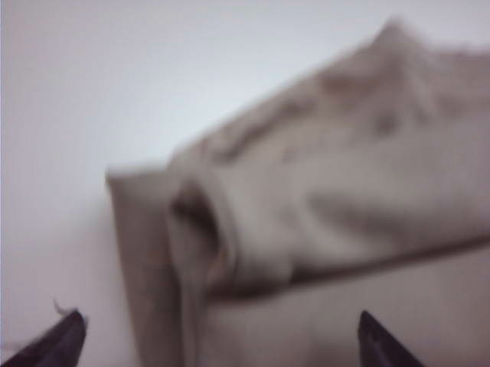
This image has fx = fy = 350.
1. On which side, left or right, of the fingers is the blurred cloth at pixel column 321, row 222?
right
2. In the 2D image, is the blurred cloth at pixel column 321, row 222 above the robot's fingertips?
yes
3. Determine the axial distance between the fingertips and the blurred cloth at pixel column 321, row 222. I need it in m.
0.037 meters
